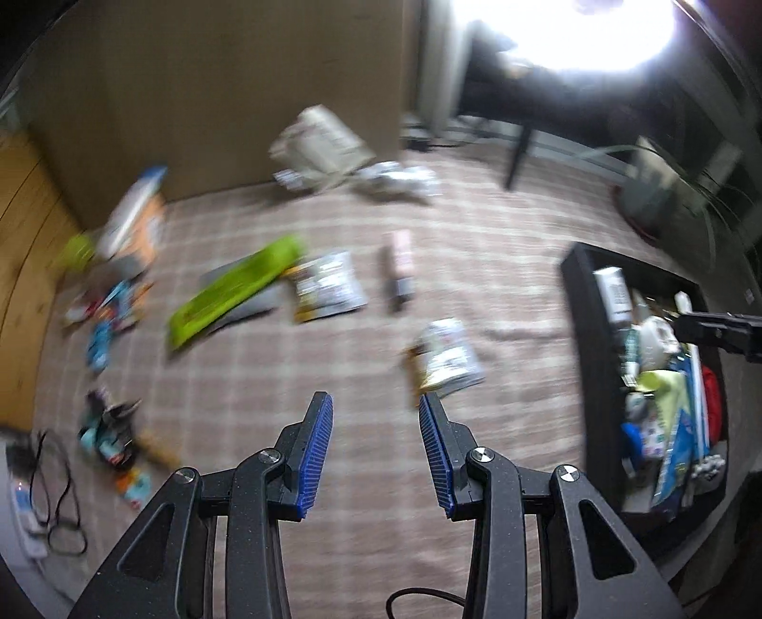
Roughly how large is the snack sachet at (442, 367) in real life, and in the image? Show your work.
True size: about 5.9 cm
Edge pixels: (426, 327), (453, 392)
Size in the image = sqrt((453 - 426)^2 + (392 - 327)^2) = 70 px
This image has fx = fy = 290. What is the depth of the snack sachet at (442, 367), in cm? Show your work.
Depth = focal length * true size / size in the image = 290 * 5.9 / 70 = 24.4 cm
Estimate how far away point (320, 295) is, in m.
0.253
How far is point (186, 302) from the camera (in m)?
0.257
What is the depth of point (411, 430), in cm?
21.8
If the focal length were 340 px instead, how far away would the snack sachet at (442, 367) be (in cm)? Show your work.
Depth = focal length * true size / size in the image = 340 * 5.9 / 70 = 28.7 cm
